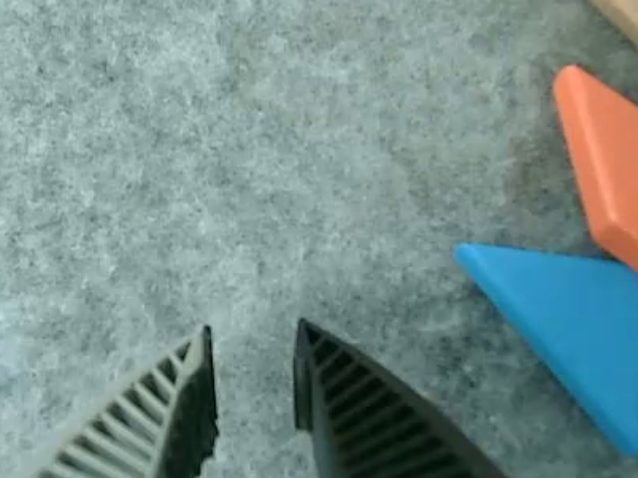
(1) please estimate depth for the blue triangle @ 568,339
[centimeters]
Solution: 12.5 cm
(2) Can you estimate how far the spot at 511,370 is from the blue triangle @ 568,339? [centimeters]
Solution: 1.1 cm
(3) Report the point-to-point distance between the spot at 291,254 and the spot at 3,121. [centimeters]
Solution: 6.4 cm
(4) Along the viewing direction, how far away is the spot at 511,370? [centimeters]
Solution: 12.9 cm
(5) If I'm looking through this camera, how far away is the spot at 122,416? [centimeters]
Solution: 10.1 cm
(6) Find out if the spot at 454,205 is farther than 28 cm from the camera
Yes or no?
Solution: no
